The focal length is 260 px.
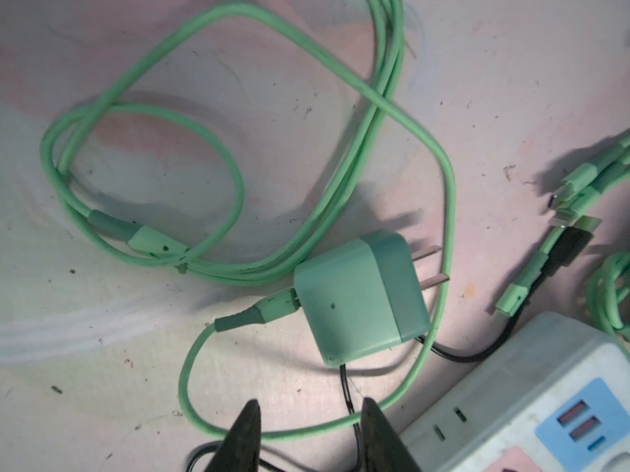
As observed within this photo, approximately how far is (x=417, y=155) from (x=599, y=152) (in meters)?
0.087

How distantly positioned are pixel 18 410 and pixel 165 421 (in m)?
0.071

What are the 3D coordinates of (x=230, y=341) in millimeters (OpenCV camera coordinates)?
(-41, 49, 125)

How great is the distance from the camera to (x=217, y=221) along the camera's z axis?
0.390 ft

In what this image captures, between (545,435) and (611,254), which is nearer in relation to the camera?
(545,435)

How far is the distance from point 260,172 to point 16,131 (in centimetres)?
9.9

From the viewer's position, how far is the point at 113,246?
0.116 meters

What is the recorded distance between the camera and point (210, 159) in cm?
11.6

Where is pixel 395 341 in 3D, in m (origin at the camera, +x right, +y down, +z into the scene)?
(0.032, 0.040, 0.105)

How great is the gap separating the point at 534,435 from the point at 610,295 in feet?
0.225

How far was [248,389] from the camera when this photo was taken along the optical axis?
0.129 meters

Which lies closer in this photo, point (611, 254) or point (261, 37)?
point (261, 37)

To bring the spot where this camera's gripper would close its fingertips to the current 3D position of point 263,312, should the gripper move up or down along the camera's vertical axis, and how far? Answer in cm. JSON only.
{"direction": "up", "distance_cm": 2.8}

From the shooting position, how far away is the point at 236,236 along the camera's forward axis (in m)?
0.120

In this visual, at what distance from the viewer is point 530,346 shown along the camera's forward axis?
12.3cm

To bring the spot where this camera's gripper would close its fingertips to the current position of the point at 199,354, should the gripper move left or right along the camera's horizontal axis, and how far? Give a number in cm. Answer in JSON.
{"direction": "left", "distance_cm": 5.3}

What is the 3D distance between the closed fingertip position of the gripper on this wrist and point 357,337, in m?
0.032

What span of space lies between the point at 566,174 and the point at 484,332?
0.080 m

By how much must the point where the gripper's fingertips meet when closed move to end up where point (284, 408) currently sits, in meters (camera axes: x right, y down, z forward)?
(-0.013, 0.026, 0.042)

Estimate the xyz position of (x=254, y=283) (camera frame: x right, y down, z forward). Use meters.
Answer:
(-0.028, 0.021, 0.120)

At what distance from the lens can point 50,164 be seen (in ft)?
0.359

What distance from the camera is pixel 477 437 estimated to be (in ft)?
0.366

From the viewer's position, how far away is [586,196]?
124 millimetres

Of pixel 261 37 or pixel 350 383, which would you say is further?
pixel 350 383

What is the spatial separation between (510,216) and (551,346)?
0.057 m
